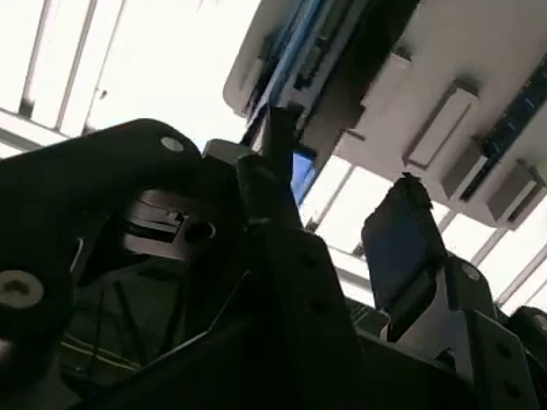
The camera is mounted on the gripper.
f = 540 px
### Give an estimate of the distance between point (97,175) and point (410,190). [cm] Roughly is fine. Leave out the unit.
9

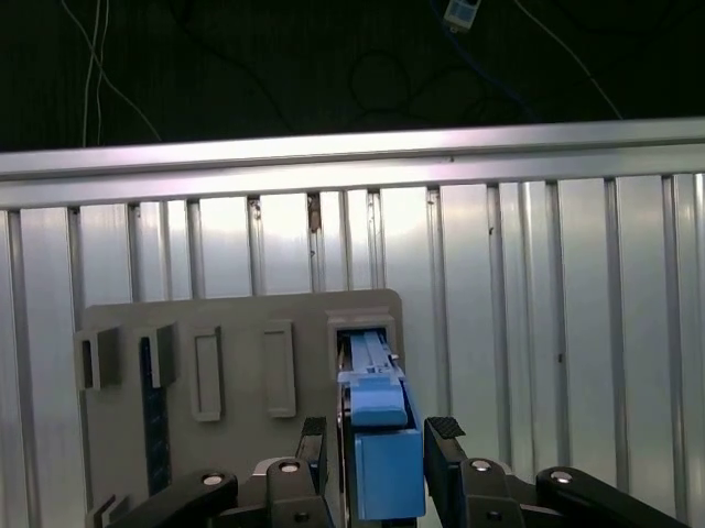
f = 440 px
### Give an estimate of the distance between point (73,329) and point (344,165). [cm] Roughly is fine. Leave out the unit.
21

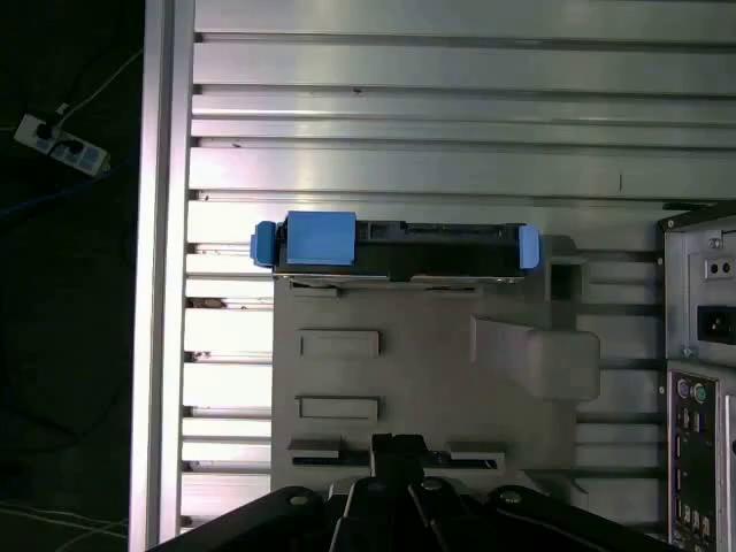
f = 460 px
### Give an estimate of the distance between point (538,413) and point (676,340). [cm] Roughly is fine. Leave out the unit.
11

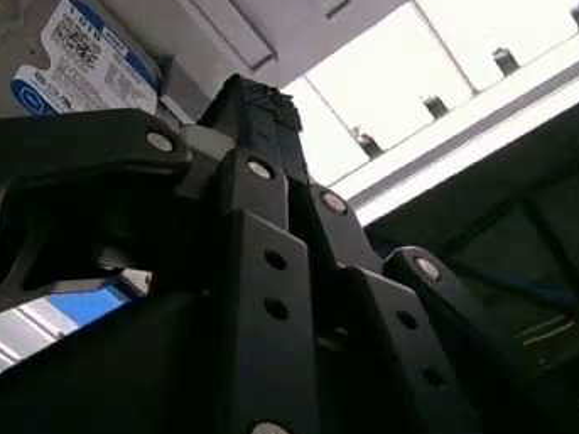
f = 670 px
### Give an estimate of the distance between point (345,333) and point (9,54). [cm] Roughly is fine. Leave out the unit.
16

